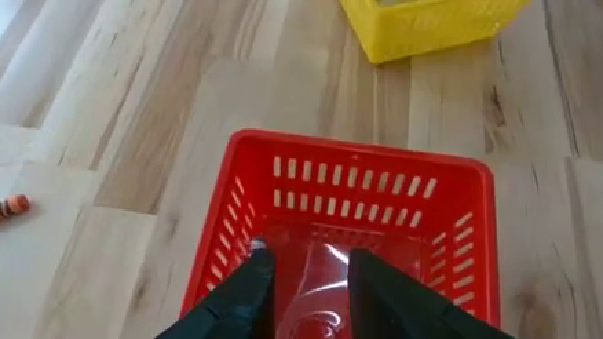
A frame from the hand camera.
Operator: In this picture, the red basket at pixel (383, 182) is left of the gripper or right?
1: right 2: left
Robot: 1
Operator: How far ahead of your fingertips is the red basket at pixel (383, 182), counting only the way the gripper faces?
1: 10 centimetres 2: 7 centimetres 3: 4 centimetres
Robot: 1
